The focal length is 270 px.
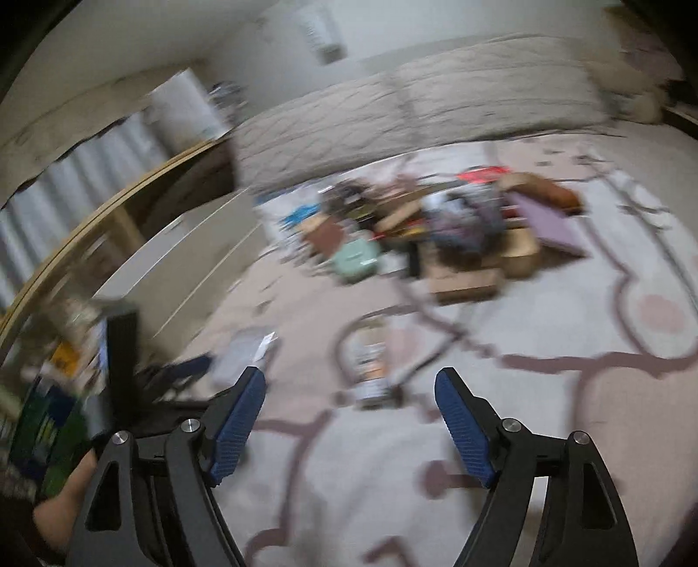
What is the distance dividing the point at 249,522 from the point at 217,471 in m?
0.117

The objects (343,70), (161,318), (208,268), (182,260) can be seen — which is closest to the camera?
(161,318)

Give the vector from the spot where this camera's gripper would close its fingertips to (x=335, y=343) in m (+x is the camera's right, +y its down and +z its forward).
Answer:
(-0.014, 0.000, 0.097)

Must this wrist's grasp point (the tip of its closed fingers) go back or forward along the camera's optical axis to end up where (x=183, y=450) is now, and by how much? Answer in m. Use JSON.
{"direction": "back", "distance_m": 0.070}

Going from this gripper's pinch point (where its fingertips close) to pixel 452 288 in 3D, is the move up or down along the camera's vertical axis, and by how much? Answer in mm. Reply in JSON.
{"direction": "up", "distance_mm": 47}

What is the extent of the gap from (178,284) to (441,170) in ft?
1.569

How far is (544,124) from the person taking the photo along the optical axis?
0.476 meters

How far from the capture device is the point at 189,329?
13.65 inches

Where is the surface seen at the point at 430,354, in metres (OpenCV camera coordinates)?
(0.056, 0.037, 0.181)

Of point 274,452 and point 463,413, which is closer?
point 463,413

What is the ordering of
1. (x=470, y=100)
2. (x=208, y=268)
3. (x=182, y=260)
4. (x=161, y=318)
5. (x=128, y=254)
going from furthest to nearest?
1. (x=128, y=254)
2. (x=470, y=100)
3. (x=208, y=268)
4. (x=182, y=260)
5. (x=161, y=318)

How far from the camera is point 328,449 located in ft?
0.496

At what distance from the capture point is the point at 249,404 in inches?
3.77

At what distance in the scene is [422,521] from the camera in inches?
3.80

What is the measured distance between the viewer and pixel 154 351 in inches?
13.02

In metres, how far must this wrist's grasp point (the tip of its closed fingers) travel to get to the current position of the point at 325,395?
0.071

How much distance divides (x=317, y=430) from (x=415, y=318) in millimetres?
114

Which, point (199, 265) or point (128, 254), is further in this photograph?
point (128, 254)

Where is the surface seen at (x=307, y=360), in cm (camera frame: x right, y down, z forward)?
(-3.7, 5.0, 22.4)

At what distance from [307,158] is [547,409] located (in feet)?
2.868

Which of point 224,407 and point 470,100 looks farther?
point 470,100

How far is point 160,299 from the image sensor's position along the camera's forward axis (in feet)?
0.998

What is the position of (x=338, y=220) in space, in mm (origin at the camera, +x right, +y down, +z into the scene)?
(-16, -104, 339)

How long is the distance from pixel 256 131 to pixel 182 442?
41.44 inches

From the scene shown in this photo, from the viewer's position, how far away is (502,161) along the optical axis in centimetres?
38.9

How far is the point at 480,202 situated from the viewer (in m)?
0.209

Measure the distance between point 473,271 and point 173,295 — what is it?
373 mm
